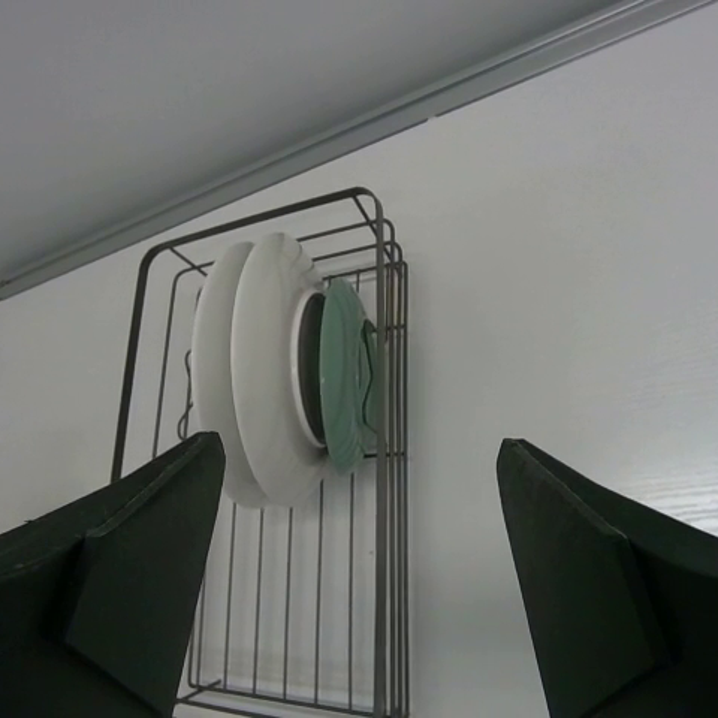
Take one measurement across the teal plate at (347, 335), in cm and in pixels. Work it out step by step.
Physical size ≈ 14.0 cm
Edge pixels: (347, 281), (347, 473)
Size in pixels = 473 - 281 = 192 px
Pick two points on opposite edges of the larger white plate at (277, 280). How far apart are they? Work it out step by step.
Physical size ≈ 18.3 cm
Edge pixels: (273, 235), (282, 504)
Size in pixels = sqrt((282 - 273)^2 + (504 - 235)^2) = 269 px
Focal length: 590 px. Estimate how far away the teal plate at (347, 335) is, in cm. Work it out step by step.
Distance = focal length * physical size / size in pixels = 590 * 14.0 / 192 = 43.0 cm
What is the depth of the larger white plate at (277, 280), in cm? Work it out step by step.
Distance = focal length * physical size / size in pixels = 590 * 18.3 / 269 = 40.1 cm
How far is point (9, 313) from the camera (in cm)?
83.9
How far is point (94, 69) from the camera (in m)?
0.574
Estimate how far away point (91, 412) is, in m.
0.688
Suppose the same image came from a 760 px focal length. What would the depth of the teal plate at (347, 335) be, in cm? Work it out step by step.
Distance = focal length * physical size / size in pixels = 760 * 14.0 / 192 = 55.4 cm
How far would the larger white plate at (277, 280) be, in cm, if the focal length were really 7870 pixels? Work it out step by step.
Distance = focal length * physical size / size in pixels = 7870 * 18.3 / 269 = 535.4 cm
